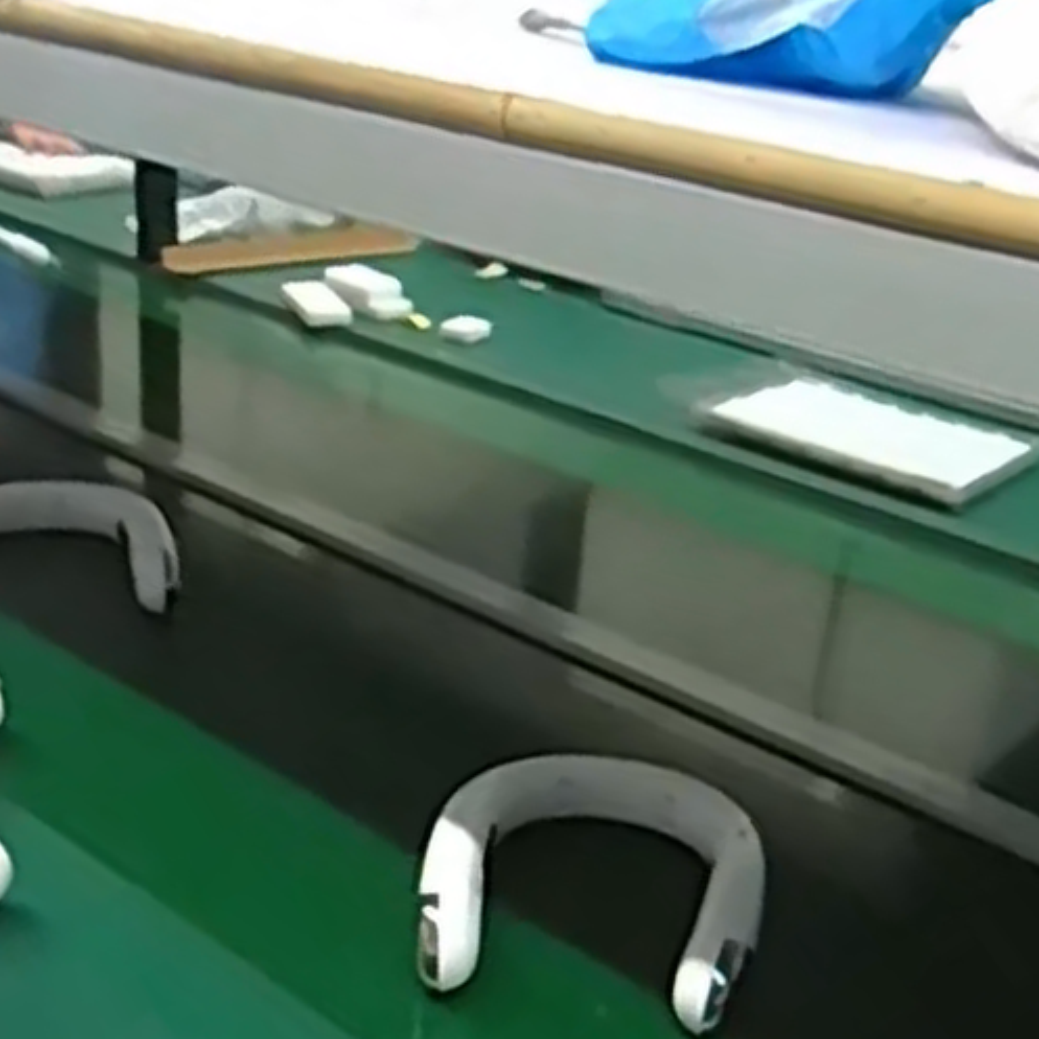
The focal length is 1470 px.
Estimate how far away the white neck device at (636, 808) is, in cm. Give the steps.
Edges: (415, 895), (765, 895)
Actual span ≈ 20.8 cm
Apparent span = 765 - 415 = 350 px
Depth = focal length · actual span / apparent span = 1470 · 20.8 / 350 = 87.4 cm
